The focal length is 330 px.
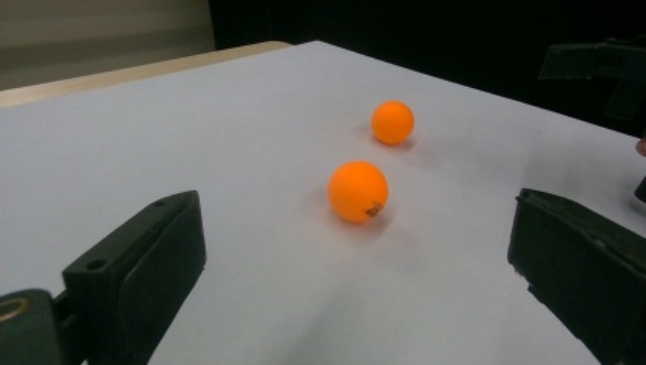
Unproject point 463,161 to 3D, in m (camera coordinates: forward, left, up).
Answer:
(0.306, -0.130, 0.019)

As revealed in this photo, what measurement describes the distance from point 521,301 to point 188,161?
0.25 m

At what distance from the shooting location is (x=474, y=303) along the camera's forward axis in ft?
0.60

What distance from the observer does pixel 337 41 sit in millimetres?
1020

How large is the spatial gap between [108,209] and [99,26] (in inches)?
53.96

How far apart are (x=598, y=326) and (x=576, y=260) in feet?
0.04

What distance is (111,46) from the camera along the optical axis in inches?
50.53

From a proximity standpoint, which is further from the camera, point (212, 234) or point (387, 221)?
point (387, 221)

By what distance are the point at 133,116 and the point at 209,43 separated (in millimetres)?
1464

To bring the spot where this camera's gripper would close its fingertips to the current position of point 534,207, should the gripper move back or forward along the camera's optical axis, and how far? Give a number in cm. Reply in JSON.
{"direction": "back", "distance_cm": 3.7}

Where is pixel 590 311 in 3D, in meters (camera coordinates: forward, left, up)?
(0.062, -0.050, -0.024)

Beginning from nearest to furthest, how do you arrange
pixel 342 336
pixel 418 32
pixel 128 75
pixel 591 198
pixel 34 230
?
pixel 342 336 < pixel 34 230 < pixel 591 198 < pixel 128 75 < pixel 418 32

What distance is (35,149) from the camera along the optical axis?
0.25 meters

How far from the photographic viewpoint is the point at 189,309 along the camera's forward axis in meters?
0.16

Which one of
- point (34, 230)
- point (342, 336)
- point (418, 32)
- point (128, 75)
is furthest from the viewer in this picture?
point (418, 32)

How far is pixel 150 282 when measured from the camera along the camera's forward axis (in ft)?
0.21

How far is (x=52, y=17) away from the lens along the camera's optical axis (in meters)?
1.13

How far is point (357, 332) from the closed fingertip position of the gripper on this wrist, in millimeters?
84

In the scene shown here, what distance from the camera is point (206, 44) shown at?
1579 millimetres

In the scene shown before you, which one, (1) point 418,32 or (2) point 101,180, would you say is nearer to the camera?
(2) point 101,180

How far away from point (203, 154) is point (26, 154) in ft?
0.41

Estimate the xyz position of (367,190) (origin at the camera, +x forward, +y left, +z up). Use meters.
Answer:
(0.203, -0.027, -0.005)

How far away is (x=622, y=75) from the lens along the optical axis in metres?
0.23

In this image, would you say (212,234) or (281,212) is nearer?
(212,234)

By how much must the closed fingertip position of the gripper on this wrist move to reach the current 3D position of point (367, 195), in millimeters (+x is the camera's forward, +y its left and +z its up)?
(89, -18, 0)

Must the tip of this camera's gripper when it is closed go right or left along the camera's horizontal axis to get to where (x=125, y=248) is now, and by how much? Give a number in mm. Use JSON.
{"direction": "left", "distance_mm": 45}

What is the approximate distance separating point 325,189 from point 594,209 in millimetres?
222
